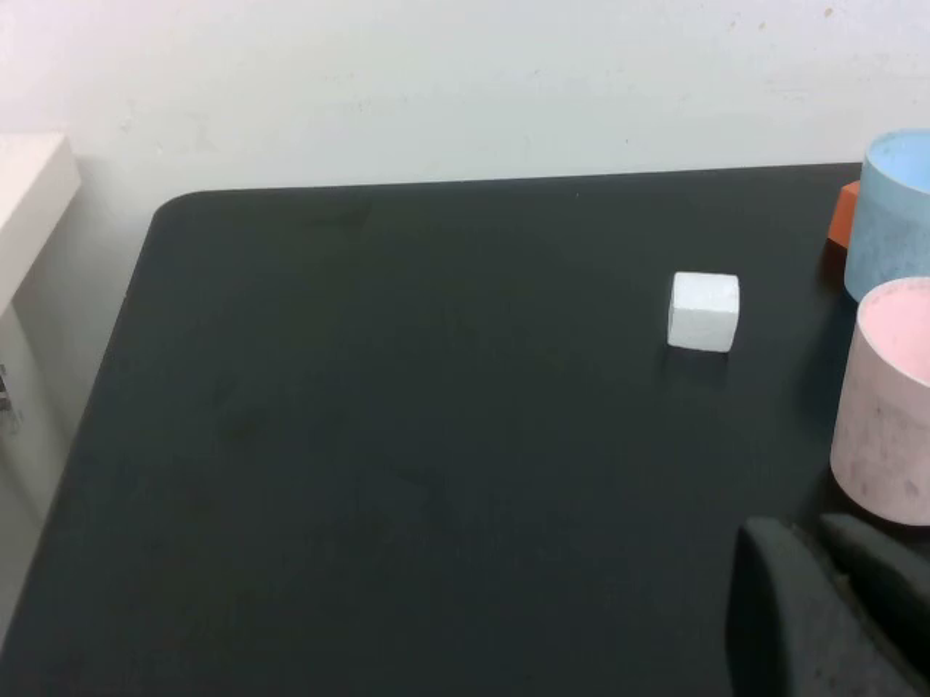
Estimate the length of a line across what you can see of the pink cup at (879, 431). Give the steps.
Actual span ≈ 10.0 cm
Edge pixels: (879, 285), (879, 516)
Span in the image = 516 - 285 = 231 px
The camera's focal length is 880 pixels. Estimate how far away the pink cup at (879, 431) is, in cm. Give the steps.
Distance = focal length * actual span / span in the image = 880 * 10.0 / 231 = 38.1 cm
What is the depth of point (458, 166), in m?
0.64
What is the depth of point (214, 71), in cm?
58.0
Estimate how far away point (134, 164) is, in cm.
61.9
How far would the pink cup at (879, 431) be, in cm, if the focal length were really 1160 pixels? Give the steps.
Distance = focal length * actual span / span in the image = 1160 * 10.0 / 231 = 50.2 cm
